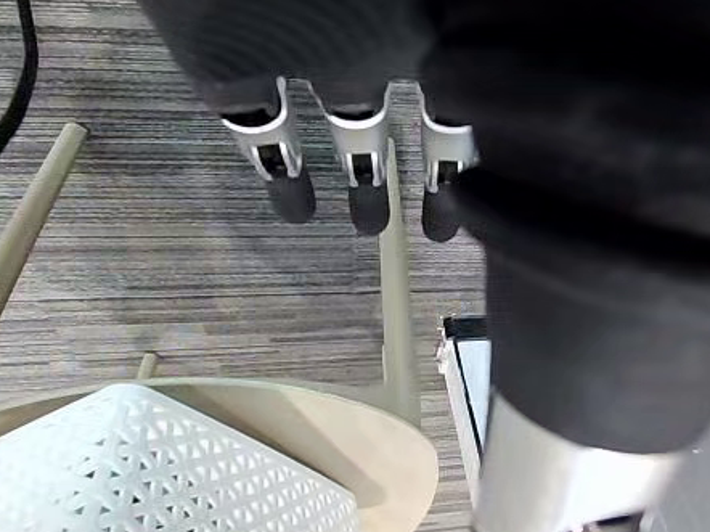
(1) Which of the spot at (x=424, y=4) and the spot at (x=216, y=346) is at the front, depth-wise?
Solution: spot at (x=424, y=4)
(2) How far from the camera would you say the spot at (x=134, y=278) is (millimeters)?
Solution: 767
(3) i need the depth for the spot at (x=256, y=328)
I need it in millimeters.
Solution: 837
(4) From this vantage point, how far off is the spot at (x=591, y=444) (millimeters)?
Solution: 75
(5) Which of these two is further from the camera: the spot at (x=545, y=357), the spot at (x=339, y=389)?
Solution: spot at (x=339, y=389)
